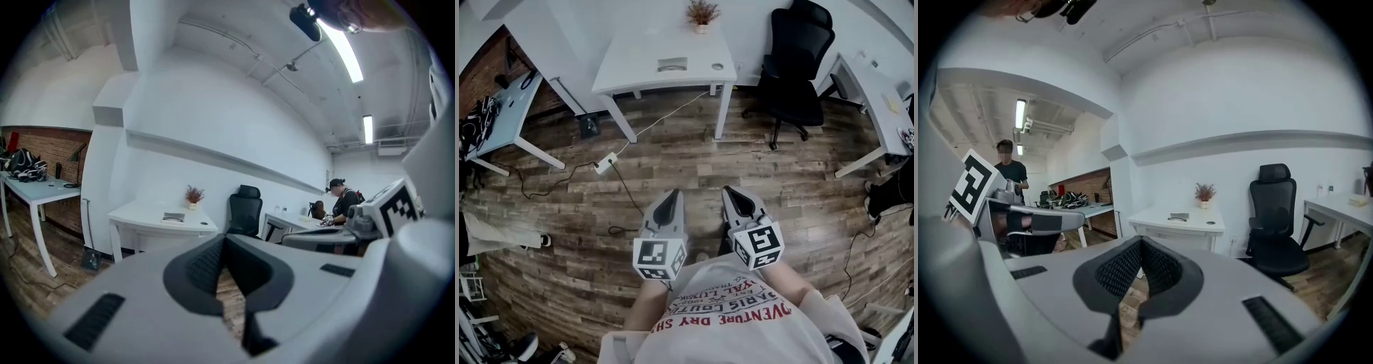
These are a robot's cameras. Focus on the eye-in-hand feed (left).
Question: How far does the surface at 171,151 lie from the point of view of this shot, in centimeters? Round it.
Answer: 114

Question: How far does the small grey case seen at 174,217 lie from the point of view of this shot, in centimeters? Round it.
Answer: 72

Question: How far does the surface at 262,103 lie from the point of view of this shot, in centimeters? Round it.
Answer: 154

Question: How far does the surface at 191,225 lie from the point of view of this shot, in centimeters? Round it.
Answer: 75

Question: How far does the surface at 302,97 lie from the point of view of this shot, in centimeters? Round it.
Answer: 161

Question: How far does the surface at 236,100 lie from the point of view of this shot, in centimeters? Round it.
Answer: 133

